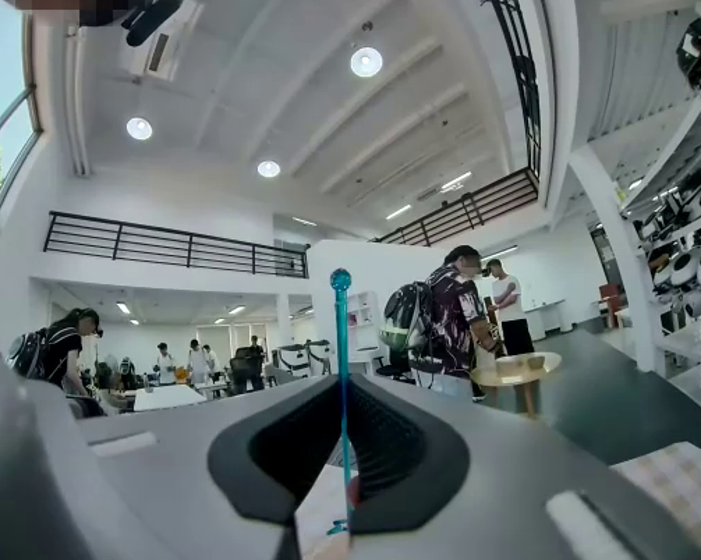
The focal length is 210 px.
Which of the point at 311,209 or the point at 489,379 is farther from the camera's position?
the point at 311,209

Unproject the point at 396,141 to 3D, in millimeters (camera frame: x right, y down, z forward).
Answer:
(1341, -4034, 5360)

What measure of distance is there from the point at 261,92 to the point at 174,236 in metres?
3.612

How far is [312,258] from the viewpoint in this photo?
5.561 m

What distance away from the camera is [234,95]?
3248 millimetres

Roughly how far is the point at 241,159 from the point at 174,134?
1892 millimetres

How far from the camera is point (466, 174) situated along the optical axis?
6.624m

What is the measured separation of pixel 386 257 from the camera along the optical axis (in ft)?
13.299

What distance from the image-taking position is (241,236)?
4.864m

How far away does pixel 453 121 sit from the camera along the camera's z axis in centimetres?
474.3

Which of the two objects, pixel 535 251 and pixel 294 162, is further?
pixel 294 162

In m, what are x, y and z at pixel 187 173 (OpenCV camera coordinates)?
(-4.040, -2.611, 4.075)

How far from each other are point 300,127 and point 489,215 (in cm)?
516.5

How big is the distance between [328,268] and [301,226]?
3.392m

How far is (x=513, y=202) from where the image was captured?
3841 millimetres

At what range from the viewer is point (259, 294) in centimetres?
466.4

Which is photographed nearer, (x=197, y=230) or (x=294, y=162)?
(x=197, y=230)

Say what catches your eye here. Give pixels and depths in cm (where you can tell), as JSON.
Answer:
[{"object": "star stick", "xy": [340, 339]}, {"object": "railed mezzanine", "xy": [169, 248], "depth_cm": 356.4}]
